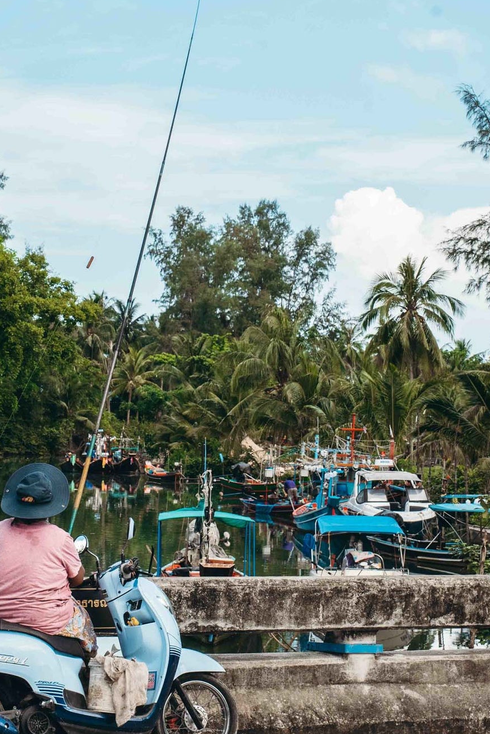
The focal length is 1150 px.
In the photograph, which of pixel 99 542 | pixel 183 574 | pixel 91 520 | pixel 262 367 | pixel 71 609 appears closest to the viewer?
pixel 71 609

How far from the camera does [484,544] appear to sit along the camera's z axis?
18.9 m

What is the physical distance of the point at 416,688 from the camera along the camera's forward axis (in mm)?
6648

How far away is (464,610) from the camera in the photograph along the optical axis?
6815mm

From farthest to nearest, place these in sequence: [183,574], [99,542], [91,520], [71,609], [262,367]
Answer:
[262,367]
[91,520]
[99,542]
[183,574]
[71,609]

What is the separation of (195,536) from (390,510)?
1002 centimetres

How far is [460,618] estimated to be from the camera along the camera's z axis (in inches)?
268

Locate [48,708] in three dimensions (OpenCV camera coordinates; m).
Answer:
(-0.91, 1.58, 5.42)

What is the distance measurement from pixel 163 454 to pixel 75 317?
32.9m

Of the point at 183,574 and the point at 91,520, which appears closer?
the point at 183,574

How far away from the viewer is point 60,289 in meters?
47.7

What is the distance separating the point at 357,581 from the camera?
21.8 ft

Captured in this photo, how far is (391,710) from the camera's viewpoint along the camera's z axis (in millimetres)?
6508

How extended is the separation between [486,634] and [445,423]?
2555 centimetres

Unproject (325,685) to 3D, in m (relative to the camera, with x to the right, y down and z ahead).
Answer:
(0.44, 1.76, 6.51)

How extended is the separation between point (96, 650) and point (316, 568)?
984 inches

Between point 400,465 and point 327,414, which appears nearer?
point 400,465

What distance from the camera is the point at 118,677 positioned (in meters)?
5.45

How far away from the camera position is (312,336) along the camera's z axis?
77.0 metres

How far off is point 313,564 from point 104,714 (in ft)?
83.1

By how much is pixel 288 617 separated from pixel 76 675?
1.43 meters

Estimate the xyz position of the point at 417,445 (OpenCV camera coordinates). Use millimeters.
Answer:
(7110, 3242, 48055)

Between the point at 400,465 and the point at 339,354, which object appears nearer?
the point at 400,465
